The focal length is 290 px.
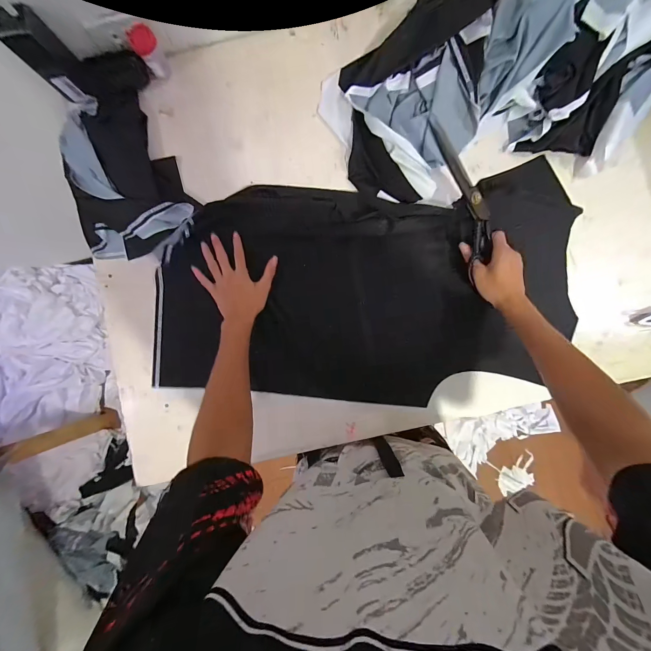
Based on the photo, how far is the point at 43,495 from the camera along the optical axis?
134.3cm

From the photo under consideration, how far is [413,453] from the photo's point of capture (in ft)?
1.596

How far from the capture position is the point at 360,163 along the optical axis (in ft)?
1.797

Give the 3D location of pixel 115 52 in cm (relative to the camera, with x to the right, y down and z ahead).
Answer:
(-40.7, -53.0, 56.7)

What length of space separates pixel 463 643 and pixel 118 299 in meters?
0.666

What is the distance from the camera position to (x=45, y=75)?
54.3 centimetres

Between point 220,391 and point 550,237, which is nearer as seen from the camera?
point 220,391

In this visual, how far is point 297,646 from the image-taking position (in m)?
0.177

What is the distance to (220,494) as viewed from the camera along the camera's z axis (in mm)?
267

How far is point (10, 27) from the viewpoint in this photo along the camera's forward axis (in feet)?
1.585

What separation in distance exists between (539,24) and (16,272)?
2.061 meters

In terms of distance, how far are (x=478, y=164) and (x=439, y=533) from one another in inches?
23.69

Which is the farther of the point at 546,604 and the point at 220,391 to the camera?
the point at 220,391

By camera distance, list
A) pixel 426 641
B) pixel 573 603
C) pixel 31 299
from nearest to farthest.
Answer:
1. pixel 426 641
2. pixel 573 603
3. pixel 31 299

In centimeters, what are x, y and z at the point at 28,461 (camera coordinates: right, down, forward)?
(-119.1, 54.5, 117.0)

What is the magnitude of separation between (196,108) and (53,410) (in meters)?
1.456

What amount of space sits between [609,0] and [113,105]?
88.7 centimetres

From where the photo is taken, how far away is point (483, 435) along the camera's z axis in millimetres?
1296

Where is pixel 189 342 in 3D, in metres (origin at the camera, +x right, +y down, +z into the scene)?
(-0.279, 0.034, 0.598)

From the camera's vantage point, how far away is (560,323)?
0.532m

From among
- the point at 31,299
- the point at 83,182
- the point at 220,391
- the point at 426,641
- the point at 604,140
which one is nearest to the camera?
the point at 426,641

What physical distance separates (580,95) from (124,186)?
0.825m

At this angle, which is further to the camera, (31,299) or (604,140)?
(31,299)
